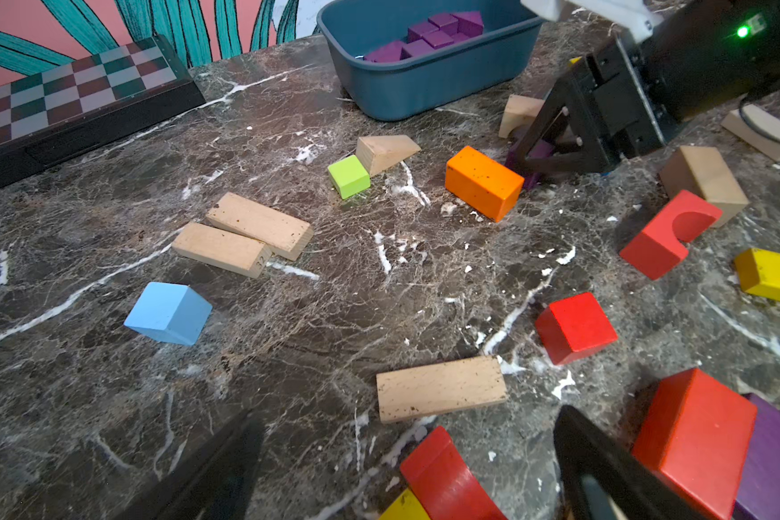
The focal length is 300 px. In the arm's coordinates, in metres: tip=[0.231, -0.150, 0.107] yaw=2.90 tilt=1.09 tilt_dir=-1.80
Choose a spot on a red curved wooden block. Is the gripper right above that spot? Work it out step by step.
Red curved wooden block: pixel (656, 251)
Where the gripper would land: (413, 447)
Error right in the picture ≈ 0.172 m
Error up in the picture ≈ 0.106 m
Picture right, in the arm's axes = (cos(yaw), sin(yaw)) = (cos(2.90), sin(2.90)) = (-0.971, 0.239)
Picture up, in the arm's axes = (-sin(yaw), cos(yaw)) = (-0.239, -0.971)
Move = error right * picture right + error up * picture up = 0.172 * (-0.971, 0.239) + 0.106 * (-0.239, -0.971) = (-0.192, -0.062) m
Target = tip + move = (0.231, -0.150) + (-0.192, -0.062) = (0.039, -0.212) m
Distance to move = sqrt((-0.192)^2 + (-0.062)^2) = 0.202 m
Lined up (within 0.02 m)? 0.202 >= 0.02, so no
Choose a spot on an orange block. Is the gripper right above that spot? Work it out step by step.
Orange block: pixel (480, 180)
Where the gripper would land: (413, 447)
Error right in the picture ≈ 0.059 m
Error up in the picture ≈ 0.171 m
Picture right, in the arm's axes = (cos(yaw), sin(yaw)) = (cos(2.90), sin(2.90)) = (-0.971, 0.239)
Picture up, in the arm's axes = (-sin(yaw), cos(yaw)) = (-0.239, -0.971)
Move = error right * picture right + error up * picture up = 0.059 * (-0.971, 0.239) + 0.171 * (-0.239, -0.971) = (-0.098, -0.152) m
Target = tip + move = (0.231, -0.150) + (-0.098, -0.152) = (0.133, -0.302) m
Distance to move = sqrt((-0.098)^2 + (-0.152)^2) = 0.181 m
Lined up (within 0.02 m)? 0.181 >= 0.02, so no
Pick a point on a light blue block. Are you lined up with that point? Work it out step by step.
Light blue block: pixel (168, 316)
Where the gripper would land: (413, 447)
Error right in the picture ≈ -0.153 m
Error up in the picture ≈ 0.065 m
Picture right, in the arm's axes = (cos(yaw), sin(yaw)) = (cos(2.90), sin(2.90)) = (-0.971, 0.239)
Picture up, in the arm's axes = (-sin(yaw), cos(yaw)) = (-0.239, -0.971)
Move = error right * picture right + error up * picture up = -0.153 * (-0.971, 0.239) + 0.065 * (-0.239, -0.971) = (0.133, -0.100) m
Target = tip + move = (0.231, -0.150) + (0.133, -0.100) = (0.364, -0.250) m
Distance to move = sqrt(0.133^2 + (-0.100)^2) = 0.166 m
Lined up (within 0.02 m)? 0.166 >= 0.02, so no
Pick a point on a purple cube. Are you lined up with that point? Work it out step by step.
Purple cube: pixel (445, 20)
Where the gripper would land: (413, 447)
Error right in the picture ≈ 0.051 m
Error up in the picture ≈ 0.444 m
Picture right, in the arm's axes = (cos(yaw), sin(yaw)) = (cos(2.90), sin(2.90)) = (-0.971, 0.239)
Picture up, in the arm's axes = (-sin(yaw), cos(yaw)) = (-0.239, -0.971)
Move = error right * picture right + error up * picture up = 0.051 * (-0.971, 0.239) + 0.444 * (-0.239, -0.971) = (-0.156, -0.419) m
Target = tip + move = (0.231, -0.150) + (-0.156, -0.419) = (0.075, -0.569) m
Distance to move = sqrt((-0.156)^2 + (-0.419)^2) = 0.447 m
Lined up (within 0.02 m)? 0.447 >= 0.02, so no
